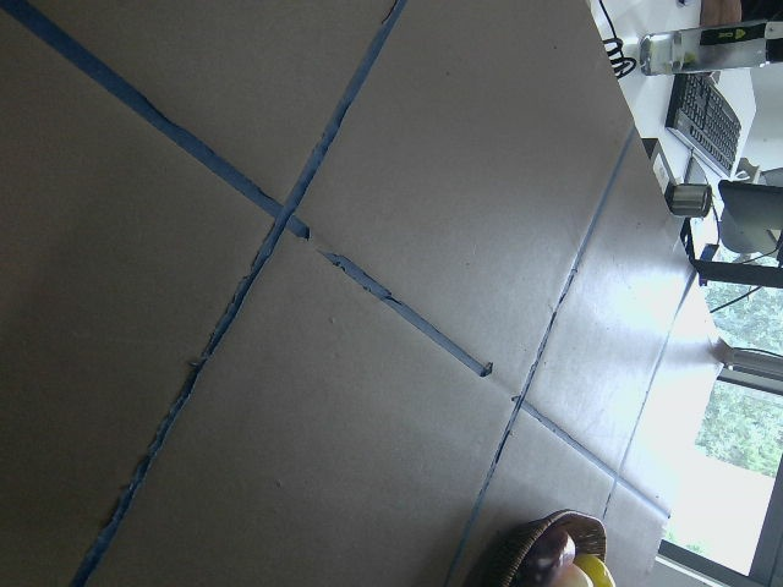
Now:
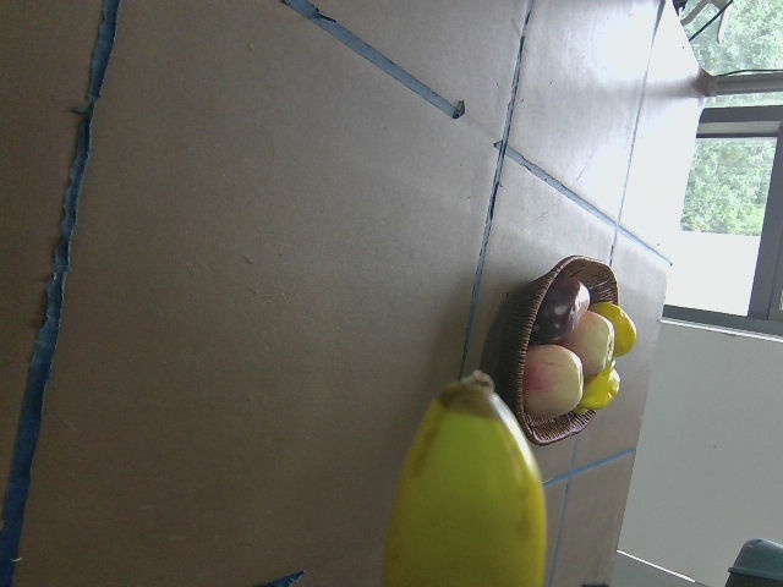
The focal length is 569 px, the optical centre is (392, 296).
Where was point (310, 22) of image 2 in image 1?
[382, 303]
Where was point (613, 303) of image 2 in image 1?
[599, 558]
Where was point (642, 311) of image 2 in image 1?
[631, 561]
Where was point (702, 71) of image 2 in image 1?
[722, 341]
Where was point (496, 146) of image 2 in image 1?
[513, 400]
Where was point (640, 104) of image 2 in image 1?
[656, 368]
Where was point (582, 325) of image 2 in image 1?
[563, 580]
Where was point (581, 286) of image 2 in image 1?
[569, 539]
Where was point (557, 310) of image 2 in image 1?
[541, 561]
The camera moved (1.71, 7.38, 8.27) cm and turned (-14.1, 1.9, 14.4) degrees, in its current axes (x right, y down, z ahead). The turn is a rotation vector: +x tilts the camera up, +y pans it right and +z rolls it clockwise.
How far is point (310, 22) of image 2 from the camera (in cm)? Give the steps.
Match in image 1: (382, 303)
Lens distortion: small
Without the rotation = (382, 303) rotated by (14.1, -1.9, -14.4) degrees = (347, 167)
Shift in y = 167 - 22 = 145 px
Pixels from centre = 167 - 296 = -129 px
Depth = (focal length · move down - pixels from centre · move ahead) / shift = (569 · 7.38 - (-129) · 8.27) / 145 = (4199.22 - (-1066.83)) / 145 = 5266.05 / 145 = 36.3 cm
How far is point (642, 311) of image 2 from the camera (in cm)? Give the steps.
Match in image 1: (631, 561)
Lens distortion: small
Without the rotation = (631, 561) rotated by (14.1, -1.9, -14.4) degrees = (631, 346)
Shift in y = 346 - 311 = 35 px
Pixels from centre = 346 - 296 = 50 px
Depth = (focal length · move down - pixels from centre · move ahead) / shift = (569 · 7.38 - 50 · 8.27) / 35 = (4199.22 - 413.5) / 35 = 3785.72 / 35 = 108.2 cm
